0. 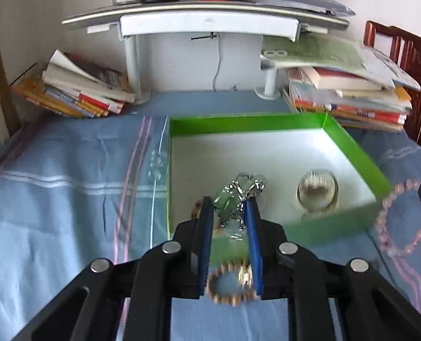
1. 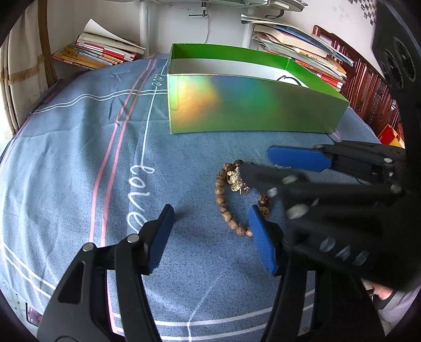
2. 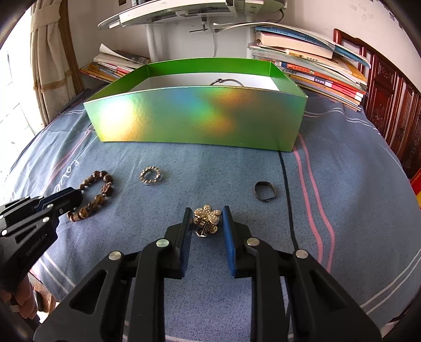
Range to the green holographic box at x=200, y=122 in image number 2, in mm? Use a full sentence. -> The camera sees the green holographic box at x=200, y=122 in image number 2 at a depth of 168mm.
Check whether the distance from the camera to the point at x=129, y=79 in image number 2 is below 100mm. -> no
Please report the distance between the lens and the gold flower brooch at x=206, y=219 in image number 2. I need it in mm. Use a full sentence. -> Looking through the camera, the gold flower brooch at x=206, y=219 in image number 2 is about 118mm away.
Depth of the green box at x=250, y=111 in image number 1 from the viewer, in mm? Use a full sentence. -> The green box at x=250, y=111 in image number 1 has a depth from the camera of 172mm.
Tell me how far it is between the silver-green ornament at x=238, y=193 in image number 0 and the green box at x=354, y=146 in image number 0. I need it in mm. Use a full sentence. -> The real-world distance between the silver-green ornament at x=238, y=193 in image number 0 and the green box at x=354, y=146 in image number 0 is approximately 270mm.
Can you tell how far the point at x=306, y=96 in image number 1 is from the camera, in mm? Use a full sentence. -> Along the camera's viewing axis, the point at x=306, y=96 in image number 1 is 161mm out.
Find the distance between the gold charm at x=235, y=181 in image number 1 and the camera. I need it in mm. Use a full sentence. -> The z-distance from the camera to the gold charm at x=235, y=181 in image number 1 is 144mm.
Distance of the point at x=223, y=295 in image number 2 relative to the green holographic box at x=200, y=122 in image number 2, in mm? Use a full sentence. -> distance from the green holographic box at x=200, y=122 in image number 2 to the point at x=223, y=295 in image number 2 is roughly 160mm
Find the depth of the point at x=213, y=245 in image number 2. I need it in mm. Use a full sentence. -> The range from the camera to the point at x=213, y=245 in image number 2 is 114mm.
